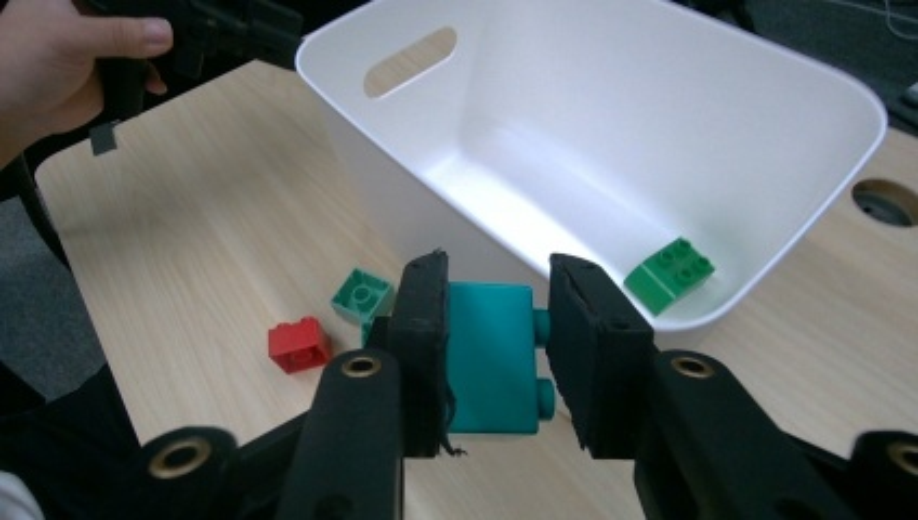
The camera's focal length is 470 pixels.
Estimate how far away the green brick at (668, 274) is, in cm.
29.3
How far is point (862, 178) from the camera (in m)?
0.373
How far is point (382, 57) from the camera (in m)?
0.309
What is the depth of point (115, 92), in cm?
31.8
